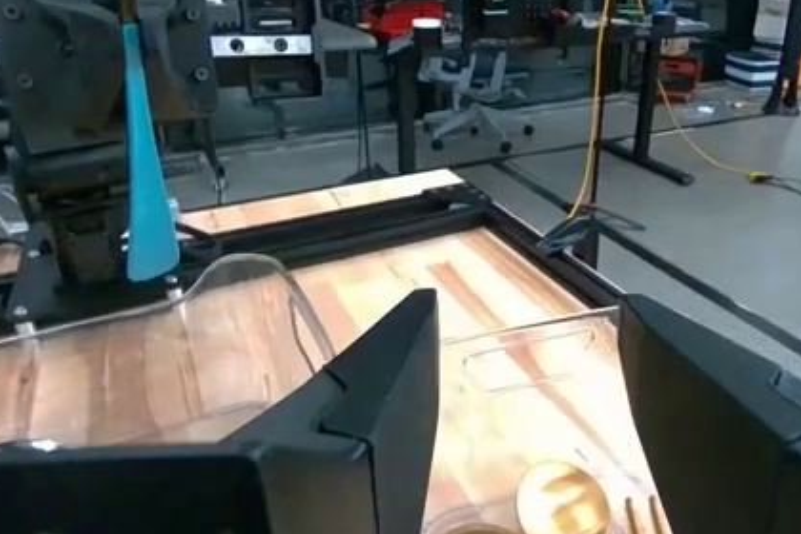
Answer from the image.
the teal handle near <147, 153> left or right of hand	left
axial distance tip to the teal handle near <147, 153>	12.5 centimeters
